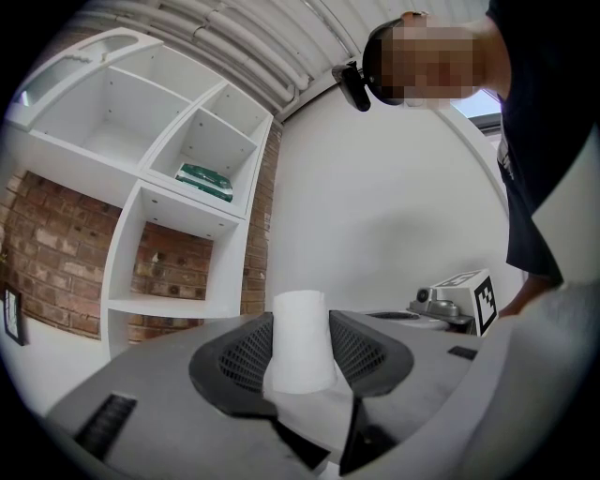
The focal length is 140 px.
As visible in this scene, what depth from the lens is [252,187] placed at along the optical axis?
1.418ft

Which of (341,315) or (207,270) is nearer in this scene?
(341,315)

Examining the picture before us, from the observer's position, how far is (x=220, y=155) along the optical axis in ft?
1.634

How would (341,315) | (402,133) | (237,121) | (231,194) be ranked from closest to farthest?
(341,315)
(231,194)
(402,133)
(237,121)

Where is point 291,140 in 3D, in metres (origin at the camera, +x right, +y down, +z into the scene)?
(-0.086, -0.839, 1.046)

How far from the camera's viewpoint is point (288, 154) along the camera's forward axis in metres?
0.992

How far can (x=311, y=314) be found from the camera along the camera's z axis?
3.86 inches

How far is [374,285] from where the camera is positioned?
1.386 ft

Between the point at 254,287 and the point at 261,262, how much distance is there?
0.469 feet

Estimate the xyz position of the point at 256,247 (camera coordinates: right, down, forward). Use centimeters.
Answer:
(-24.8, 4.1, 76.2)

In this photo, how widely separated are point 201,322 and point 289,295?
61.1 centimetres

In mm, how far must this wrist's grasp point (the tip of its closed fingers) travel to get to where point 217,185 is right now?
395

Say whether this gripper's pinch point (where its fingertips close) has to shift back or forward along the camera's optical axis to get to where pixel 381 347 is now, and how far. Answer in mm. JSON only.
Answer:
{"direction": "back", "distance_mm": 58}

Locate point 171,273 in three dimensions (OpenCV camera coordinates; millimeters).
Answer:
(-495, 128, 418)

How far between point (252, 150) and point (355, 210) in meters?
0.480

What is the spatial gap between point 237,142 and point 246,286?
2.118 ft

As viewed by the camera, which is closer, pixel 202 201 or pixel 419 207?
pixel 202 201

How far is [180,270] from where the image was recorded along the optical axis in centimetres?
44.8

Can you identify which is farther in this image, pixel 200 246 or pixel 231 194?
pixel 200 246

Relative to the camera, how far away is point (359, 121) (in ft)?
2.106

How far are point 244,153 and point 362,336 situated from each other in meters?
0.656

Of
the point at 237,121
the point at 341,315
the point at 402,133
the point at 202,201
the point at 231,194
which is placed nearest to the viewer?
the point at 341,315

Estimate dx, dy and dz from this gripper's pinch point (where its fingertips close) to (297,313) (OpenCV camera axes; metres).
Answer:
(-0.011, 0.002, -0.012)

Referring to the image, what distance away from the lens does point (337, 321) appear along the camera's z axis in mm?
98

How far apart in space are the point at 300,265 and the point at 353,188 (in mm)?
413

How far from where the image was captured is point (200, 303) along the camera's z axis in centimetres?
37.6

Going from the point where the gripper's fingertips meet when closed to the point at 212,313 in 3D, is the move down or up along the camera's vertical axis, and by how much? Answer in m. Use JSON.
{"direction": "down", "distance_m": 0.116}
